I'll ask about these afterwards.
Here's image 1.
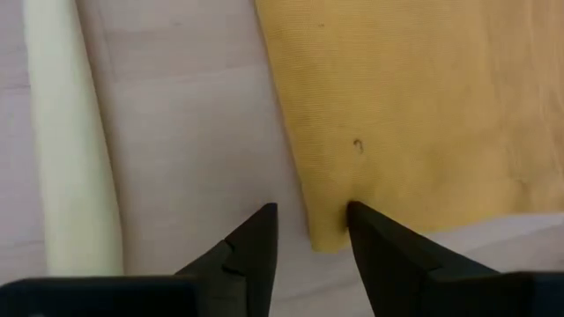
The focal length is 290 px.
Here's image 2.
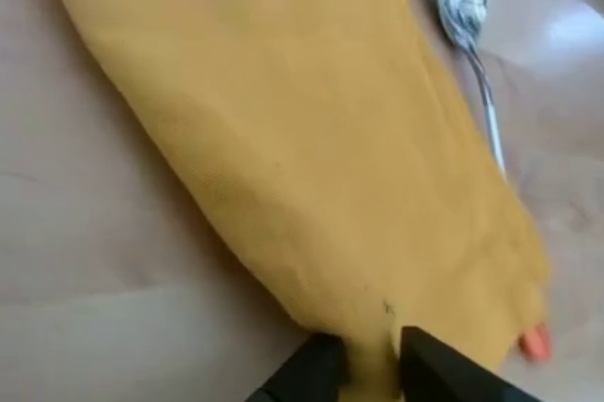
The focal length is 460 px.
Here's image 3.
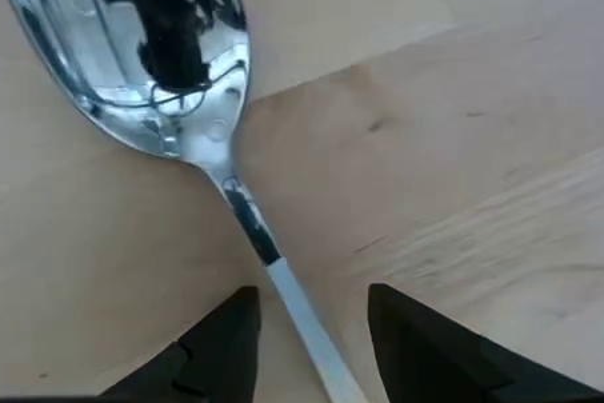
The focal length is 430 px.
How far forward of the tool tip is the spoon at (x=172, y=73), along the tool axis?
11 mm.
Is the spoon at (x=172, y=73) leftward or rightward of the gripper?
Left.
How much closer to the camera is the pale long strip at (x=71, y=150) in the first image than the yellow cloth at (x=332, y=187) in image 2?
30 mm.
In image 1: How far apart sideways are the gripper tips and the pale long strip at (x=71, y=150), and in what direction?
Left 74 mm.
